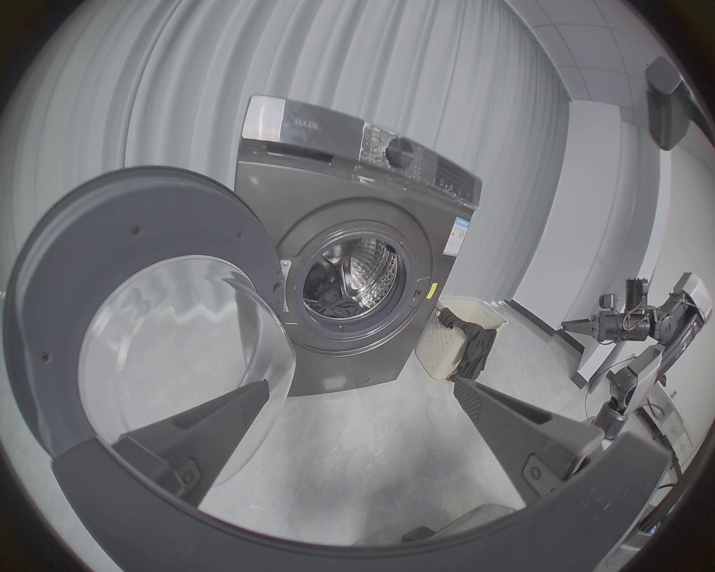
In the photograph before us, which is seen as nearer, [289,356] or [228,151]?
[289,356]

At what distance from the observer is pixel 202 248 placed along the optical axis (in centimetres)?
17.5

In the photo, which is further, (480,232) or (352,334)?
(480,232)

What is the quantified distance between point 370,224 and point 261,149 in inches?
10.49

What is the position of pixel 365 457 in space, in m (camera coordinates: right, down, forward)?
(0.028, 0.563, 0.496)

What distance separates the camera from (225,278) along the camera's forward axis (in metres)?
0.208

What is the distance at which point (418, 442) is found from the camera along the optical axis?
0.570m

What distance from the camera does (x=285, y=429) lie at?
0.522 metres

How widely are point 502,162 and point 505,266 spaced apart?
1.061 meters

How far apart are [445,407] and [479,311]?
22.57 inches

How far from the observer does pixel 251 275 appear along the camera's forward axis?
27.2 centimetres

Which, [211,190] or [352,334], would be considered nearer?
[211,190]

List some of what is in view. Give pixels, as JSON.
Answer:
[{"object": "open door", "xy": [112, 216]}]

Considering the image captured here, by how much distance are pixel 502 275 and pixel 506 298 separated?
50.4cm

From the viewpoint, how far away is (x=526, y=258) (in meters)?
1.778

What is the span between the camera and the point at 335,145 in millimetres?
303

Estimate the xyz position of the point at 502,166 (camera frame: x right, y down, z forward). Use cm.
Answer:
(108.5, -88.0, 108.8)

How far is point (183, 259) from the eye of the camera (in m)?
0.153
